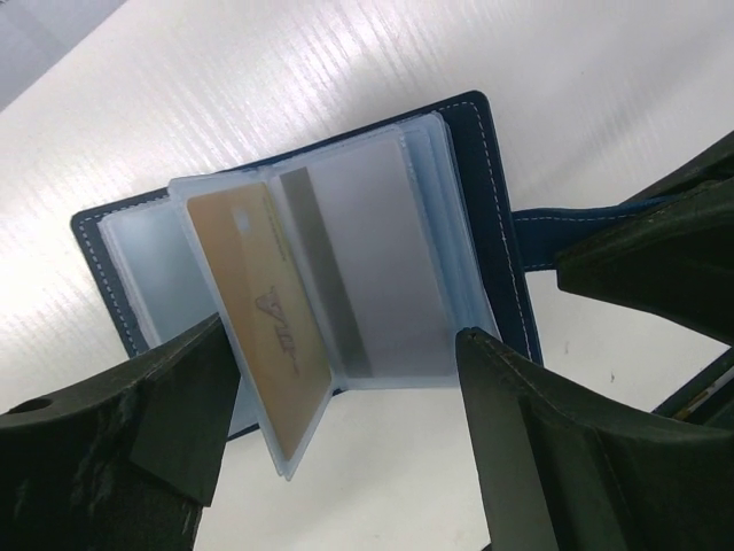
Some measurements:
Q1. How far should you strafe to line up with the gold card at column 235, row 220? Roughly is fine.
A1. left by 4 cm

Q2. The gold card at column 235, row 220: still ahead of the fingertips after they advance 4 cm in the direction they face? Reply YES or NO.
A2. NO

